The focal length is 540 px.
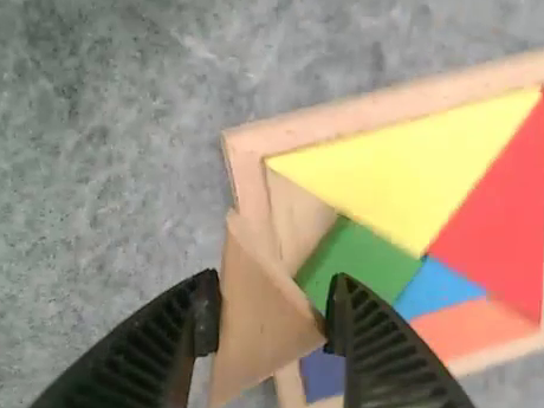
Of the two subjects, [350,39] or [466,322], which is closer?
[350,39]

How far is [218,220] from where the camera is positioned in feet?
0.612

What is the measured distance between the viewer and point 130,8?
6.01 inches

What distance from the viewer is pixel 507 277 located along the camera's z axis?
0.754 feet

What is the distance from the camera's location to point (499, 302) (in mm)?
235

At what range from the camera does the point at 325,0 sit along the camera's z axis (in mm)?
171

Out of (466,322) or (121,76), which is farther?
(466,322)

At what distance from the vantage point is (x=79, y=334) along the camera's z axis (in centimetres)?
18.6

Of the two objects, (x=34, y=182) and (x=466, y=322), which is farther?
(x=466, y=322)

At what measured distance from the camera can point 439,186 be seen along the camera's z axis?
202mm

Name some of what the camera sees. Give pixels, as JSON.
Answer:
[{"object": "wooden triangle", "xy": [256, 330]}]

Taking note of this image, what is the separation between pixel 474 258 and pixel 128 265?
136 millimetres

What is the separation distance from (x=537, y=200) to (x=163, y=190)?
0.147 m

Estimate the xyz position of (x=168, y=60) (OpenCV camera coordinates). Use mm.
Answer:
(-31, -43, 161)

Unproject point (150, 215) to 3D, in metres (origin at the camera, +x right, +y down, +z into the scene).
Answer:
(-0.040, 0.004, 0.178)

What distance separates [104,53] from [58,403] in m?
0.104

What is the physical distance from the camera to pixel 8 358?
18.1cm
